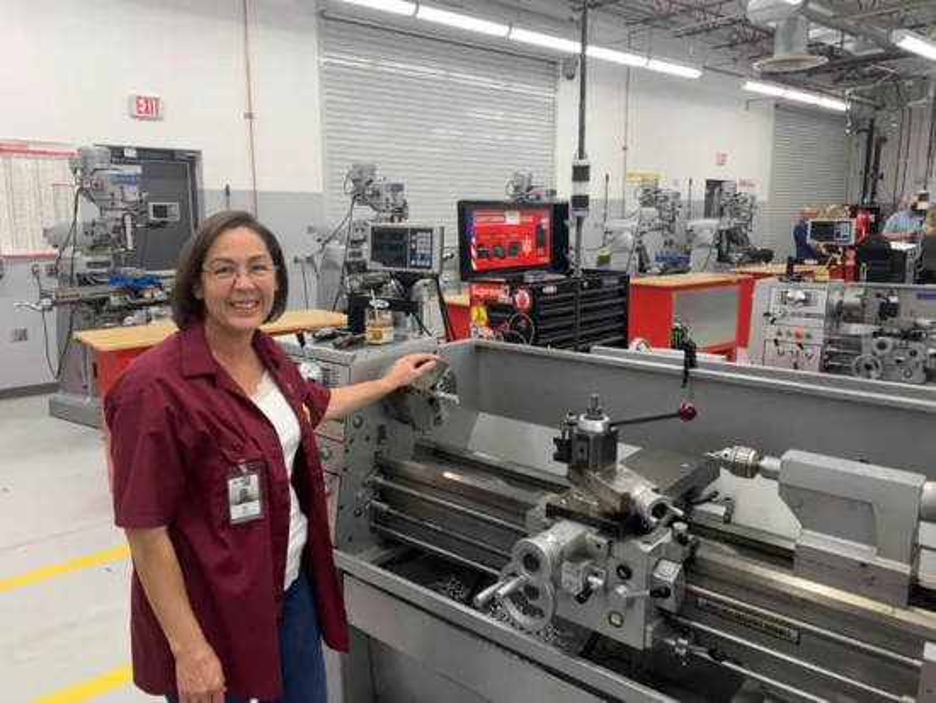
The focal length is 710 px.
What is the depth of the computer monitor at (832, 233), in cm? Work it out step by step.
Opposite edges: (808, 232), (856, 232)
Real size ≈ 28.9 cm
Size in pixels = 856 − 808 = 48 px
Depth = focal length × real size ÷ size in pixels = 710 × 28.9 ÷ 48 = 427.5 cm
